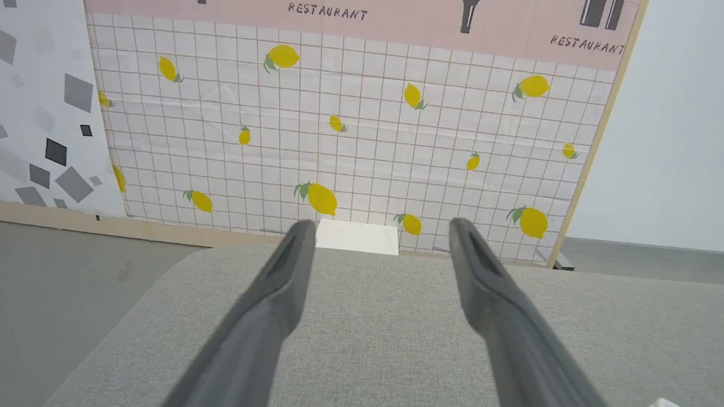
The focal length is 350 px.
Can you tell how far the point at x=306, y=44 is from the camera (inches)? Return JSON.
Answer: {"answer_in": 30}
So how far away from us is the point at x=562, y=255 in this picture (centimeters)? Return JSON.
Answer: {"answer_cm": 110}
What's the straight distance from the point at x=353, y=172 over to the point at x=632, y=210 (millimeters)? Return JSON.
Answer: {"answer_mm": 921}
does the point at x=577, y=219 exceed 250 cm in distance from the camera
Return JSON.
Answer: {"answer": false}
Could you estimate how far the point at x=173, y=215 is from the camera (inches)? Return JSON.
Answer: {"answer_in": 39}
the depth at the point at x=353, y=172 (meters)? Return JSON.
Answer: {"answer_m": 0.90}
